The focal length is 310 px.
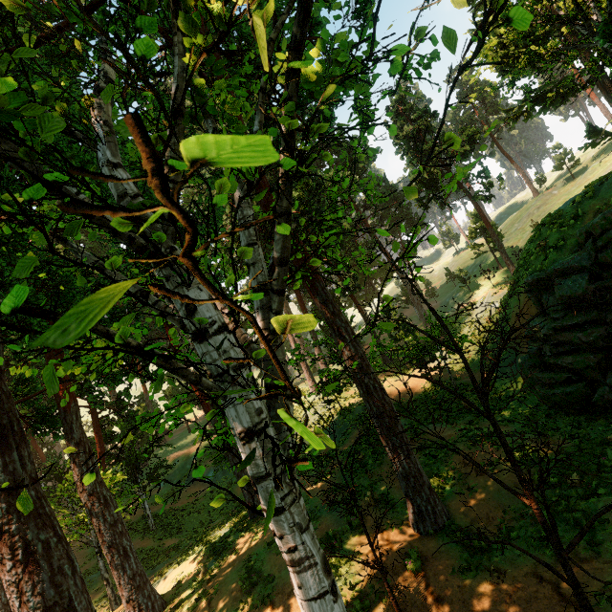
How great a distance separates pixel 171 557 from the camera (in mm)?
18281

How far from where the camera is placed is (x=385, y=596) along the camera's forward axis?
28.1ft

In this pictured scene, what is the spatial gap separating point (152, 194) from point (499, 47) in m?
26.5

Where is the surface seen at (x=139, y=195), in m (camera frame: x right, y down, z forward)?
(-2.37, -1.57, 4.34)

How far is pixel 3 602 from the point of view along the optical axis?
9.97 metres

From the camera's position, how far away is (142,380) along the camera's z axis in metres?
16.9

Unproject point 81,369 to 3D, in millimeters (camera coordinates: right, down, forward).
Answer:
(-4374, 1240, 5969)

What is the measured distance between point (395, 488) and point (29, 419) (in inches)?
638

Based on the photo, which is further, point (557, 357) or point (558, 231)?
point (558, 231)

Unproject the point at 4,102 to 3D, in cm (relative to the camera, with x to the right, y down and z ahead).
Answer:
(-199, -134, 202)

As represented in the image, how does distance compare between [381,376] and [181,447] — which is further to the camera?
[181,447]

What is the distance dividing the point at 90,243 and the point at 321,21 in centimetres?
4456

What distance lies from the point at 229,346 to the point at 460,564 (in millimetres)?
9575

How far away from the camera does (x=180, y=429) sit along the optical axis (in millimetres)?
59375

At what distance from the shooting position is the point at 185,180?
0.66 metres

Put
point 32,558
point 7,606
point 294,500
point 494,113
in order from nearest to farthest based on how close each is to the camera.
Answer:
point 294,500, point 32,558, point 7,606, point 494,113

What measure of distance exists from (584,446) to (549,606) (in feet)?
21.1

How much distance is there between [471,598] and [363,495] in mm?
6036

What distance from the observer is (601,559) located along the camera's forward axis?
719cm

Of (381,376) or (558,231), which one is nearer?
(558,231)

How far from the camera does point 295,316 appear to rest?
111 centimetres

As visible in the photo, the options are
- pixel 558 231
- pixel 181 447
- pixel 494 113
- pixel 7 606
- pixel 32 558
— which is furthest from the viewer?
pixel 494 113

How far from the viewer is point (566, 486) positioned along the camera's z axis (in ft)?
31.1
